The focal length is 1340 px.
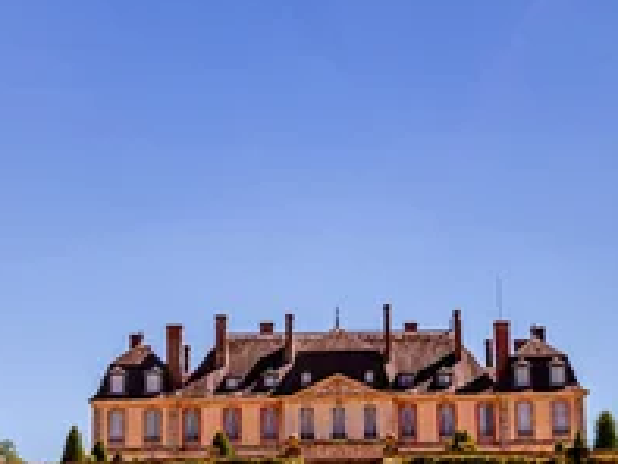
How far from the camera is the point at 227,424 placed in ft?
235

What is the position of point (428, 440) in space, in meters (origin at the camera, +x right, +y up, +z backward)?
(6.34, -11.08, -70.94)

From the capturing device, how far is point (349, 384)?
7075cm

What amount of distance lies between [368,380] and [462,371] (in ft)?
16.7

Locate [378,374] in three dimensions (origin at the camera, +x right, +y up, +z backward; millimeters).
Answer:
(3742, -7723, -72345)

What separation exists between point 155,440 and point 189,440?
6.23ft

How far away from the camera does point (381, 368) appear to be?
72.5 metres

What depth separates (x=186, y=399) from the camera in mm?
71034

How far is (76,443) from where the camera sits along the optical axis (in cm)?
6201

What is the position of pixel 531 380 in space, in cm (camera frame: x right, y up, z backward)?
(1175, -786, -7037)

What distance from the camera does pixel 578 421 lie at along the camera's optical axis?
2745 inches

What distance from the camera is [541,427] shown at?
69.6m

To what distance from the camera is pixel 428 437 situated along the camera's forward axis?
70939 mm

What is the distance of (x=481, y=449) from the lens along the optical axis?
217 feet
